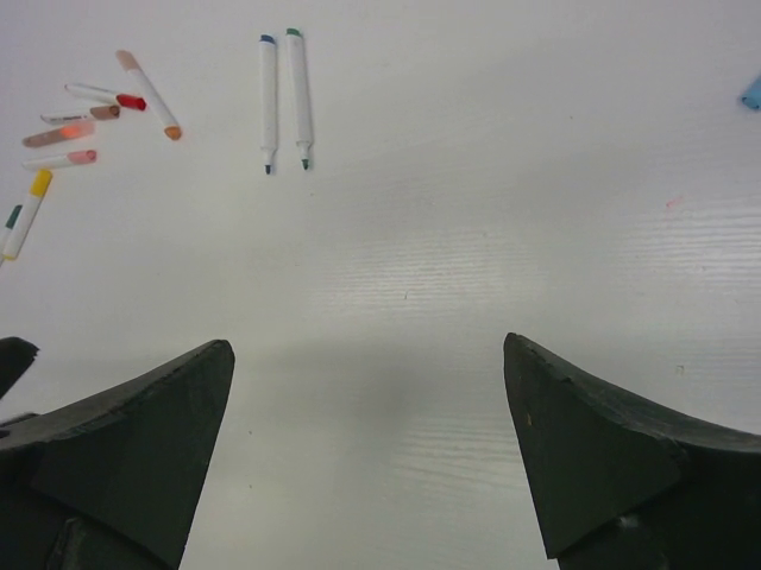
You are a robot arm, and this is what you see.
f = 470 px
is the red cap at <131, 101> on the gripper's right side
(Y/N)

N

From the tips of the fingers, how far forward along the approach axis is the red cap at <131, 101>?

34.7 cm

